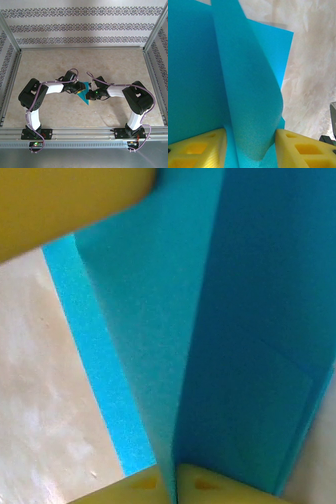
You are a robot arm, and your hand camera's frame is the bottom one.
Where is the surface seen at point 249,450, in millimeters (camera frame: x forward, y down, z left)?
(80, 23, -17)

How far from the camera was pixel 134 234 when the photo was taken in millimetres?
83

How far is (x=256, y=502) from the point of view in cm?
7.2

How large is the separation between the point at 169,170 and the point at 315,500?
0.066m

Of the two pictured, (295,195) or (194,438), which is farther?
(194,438)

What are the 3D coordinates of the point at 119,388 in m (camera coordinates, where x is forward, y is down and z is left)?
(0.106, 0.014, 0.013)

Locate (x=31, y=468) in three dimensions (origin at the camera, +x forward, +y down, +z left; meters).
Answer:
(0.154, 0.052, 0.053)

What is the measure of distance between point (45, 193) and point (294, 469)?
0.210 feet

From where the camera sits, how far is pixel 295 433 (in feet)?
0.237

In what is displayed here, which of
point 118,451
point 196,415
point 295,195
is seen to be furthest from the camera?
point 118,451

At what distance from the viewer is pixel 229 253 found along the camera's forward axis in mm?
72

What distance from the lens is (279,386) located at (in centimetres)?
7.2

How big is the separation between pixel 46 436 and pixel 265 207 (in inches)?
4.37

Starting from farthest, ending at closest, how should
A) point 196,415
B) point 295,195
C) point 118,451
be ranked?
1. point 118,451
2. point 196,415
3. point 295,195

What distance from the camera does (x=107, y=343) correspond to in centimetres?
10.5

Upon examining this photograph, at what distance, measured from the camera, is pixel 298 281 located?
0.065 metres

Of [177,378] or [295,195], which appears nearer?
[295,195]

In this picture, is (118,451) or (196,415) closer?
(196,415)

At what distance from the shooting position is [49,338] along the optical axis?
125 mm

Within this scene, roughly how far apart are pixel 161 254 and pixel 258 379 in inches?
1.25

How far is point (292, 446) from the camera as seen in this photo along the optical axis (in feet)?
0.240
